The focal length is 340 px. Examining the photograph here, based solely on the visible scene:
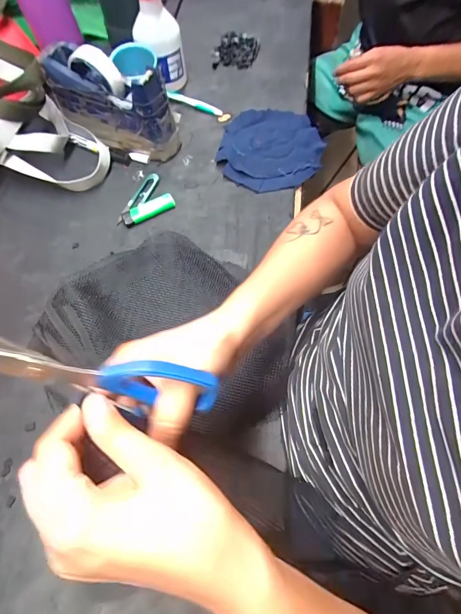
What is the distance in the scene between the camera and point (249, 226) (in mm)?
498

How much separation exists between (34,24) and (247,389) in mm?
677

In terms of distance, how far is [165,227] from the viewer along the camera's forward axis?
19.70 inches

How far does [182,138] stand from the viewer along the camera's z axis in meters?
0.577

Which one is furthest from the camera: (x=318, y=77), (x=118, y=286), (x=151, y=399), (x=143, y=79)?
(x=318, y=77)

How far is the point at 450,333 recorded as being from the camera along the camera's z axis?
20.9 centimetres

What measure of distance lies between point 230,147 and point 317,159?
0.474ft

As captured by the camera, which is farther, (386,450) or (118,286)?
(118,286)

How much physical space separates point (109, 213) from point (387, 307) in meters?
0.434

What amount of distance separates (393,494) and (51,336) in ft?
1.180

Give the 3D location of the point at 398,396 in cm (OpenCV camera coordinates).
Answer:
(11.1, 5.9, 22.2)

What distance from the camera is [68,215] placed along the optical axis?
51.6 centimetres

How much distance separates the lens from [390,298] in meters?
0.241

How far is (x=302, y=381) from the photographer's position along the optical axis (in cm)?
36.9

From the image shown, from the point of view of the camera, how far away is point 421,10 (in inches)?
26.24

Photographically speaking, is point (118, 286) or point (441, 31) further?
point (441, 31)

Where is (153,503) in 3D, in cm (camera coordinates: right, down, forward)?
(-3.6, 9.1, 15.6)

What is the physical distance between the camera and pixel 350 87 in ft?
2.253

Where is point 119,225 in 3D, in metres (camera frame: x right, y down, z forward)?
(-0.167, -0.122, 0.505)

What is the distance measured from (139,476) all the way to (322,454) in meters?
0.223

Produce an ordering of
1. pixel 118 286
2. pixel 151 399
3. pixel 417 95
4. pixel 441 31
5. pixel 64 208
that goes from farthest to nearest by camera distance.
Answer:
1. pixel 417 95
2. pixel 441 31
3. pixel 64 208
4. pixel 118 286
5. pixel 151 399

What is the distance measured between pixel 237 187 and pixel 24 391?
1.335 ft

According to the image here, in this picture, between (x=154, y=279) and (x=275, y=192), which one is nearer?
(x=154, y=279)
